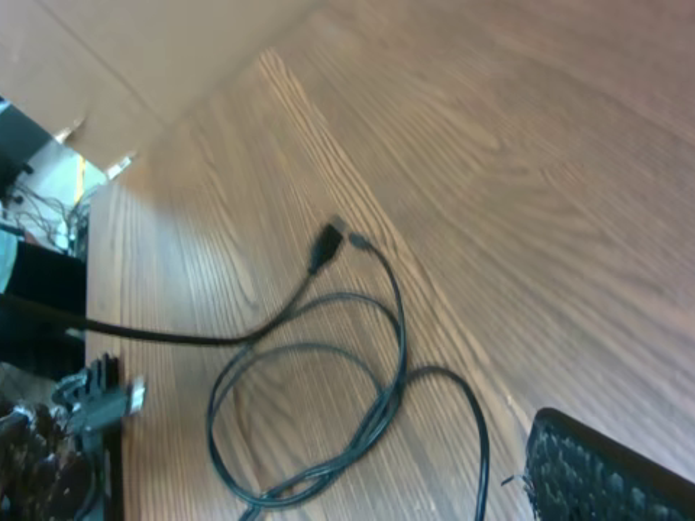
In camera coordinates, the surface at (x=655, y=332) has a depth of 0.318 metres.
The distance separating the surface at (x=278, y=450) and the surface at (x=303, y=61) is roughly 0.549 metres.
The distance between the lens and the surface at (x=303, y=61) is 0.696 metres.
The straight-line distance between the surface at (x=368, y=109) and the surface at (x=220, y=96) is 0.326 metres.
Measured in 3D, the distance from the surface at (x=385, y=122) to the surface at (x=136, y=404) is 0.423 metres.
